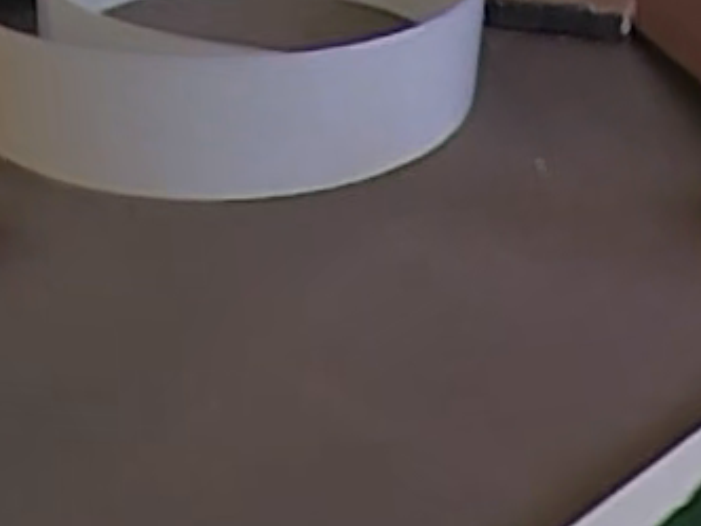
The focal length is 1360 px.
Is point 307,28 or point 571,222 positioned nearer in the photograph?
point 571,222

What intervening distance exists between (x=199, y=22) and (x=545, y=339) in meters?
0.537

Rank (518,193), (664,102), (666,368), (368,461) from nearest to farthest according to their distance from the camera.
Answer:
1. (368,461)
2. (666,368)
3. (518,193)
4. (664,102)

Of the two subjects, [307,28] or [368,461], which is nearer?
[368,461]

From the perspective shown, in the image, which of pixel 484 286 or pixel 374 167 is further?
pixel 374 167

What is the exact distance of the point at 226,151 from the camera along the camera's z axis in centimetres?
90.0

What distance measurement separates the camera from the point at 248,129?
0.889m

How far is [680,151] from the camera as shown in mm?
978

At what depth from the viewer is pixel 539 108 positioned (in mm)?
1015

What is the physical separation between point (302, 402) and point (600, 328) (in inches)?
7.52

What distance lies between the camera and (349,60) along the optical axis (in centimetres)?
85.7

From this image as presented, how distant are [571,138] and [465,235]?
170mm

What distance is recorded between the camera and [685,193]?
93.5 centimetres

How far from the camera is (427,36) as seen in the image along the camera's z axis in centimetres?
87.8

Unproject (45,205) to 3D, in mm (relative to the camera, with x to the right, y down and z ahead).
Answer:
(-196, -36, 859)

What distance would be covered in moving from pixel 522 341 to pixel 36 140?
356 mm

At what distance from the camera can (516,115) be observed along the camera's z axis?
3.273ft

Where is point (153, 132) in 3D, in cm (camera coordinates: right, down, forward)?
(-13.0, -8.6, 88.5)

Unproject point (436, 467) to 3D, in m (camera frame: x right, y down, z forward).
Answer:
(0.042, 0.101, 0.678)

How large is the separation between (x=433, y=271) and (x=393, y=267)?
0.025 m

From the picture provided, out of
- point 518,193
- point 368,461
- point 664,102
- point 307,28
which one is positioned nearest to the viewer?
point 368,461

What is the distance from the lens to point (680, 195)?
3.071 feet

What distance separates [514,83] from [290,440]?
45.0cm
